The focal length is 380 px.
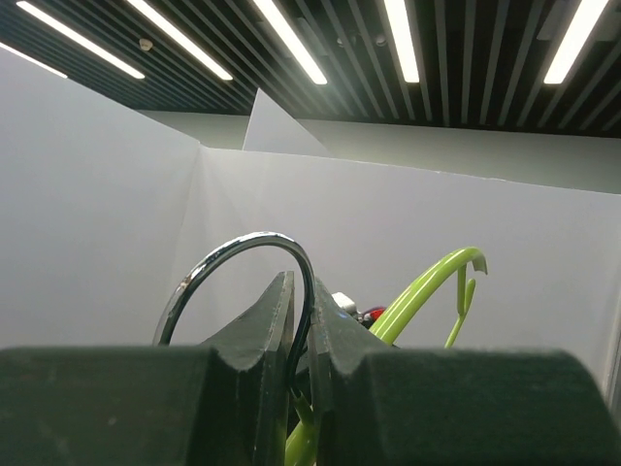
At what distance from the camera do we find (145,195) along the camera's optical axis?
953 millimetres

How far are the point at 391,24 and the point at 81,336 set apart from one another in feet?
7.37

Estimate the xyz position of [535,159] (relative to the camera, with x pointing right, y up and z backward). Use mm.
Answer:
(2029, 671, -3291)

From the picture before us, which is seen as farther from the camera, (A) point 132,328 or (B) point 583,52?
(B) point 583,52

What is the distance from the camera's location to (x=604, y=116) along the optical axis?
2.92m

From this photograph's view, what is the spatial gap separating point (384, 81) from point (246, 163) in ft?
7.82

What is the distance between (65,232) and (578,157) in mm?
3756

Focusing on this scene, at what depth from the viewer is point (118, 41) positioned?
3.09m

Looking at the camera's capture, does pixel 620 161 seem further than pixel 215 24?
Yes

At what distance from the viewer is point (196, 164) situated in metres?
1.07

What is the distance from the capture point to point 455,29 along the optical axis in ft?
7.57

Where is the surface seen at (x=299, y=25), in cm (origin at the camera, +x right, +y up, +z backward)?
(-2.4, 141.3, -253.4)

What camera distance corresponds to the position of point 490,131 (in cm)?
344.4

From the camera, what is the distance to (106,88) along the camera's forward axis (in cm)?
409.5

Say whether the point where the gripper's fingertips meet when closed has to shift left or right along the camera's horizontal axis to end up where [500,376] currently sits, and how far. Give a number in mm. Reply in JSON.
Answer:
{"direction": "right", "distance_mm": 18}

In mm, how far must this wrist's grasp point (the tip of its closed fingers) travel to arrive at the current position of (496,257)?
727

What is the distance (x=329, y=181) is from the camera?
0.90 metres

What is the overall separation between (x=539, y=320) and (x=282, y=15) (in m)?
2.29

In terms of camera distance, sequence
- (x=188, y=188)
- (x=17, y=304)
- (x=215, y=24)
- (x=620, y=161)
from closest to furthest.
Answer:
1. (x=17, y=304)
2. (x=188, y=188)
3. (x=215, y=24)
4. (x=620, y=161)

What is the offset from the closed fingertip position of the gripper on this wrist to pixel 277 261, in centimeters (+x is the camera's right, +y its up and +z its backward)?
(-6.0, -4.3, -78.5)

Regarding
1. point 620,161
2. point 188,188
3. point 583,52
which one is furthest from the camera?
point 620,161

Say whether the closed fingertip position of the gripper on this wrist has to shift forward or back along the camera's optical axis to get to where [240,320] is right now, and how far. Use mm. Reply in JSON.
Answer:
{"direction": "back", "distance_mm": 54}

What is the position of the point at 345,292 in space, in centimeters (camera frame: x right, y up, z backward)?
(9.8, -12.7, -86.4)

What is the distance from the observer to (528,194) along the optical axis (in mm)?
753

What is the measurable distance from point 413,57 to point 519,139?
1.48 m

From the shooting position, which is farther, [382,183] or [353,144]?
[353,144]

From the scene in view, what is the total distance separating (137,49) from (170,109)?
47.20 inches
